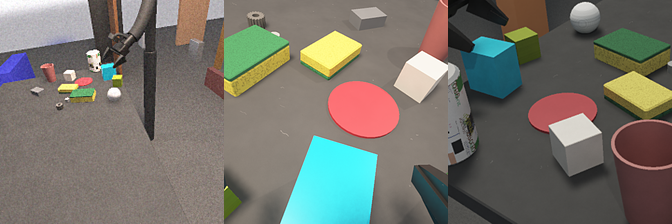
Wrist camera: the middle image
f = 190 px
The z-distance from the camera to the sponge at (242, 59) is 23.4 centimeters.
The camera is separated from the gear at (256, 19) by 32.0 centimeters.
Straight-line distance, the coaster at (363, 109) to the cube at (421, 76): 8.9 centimeters.
The block at (333, 185) is at a depth of 11.8 centimeters.
From the lens, the coaster at (363, 109) is about 25.0 centimeters away.
